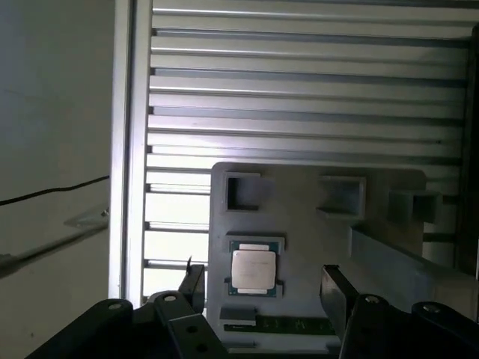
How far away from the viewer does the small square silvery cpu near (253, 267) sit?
285 mm from the camera.
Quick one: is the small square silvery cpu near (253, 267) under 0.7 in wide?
nope
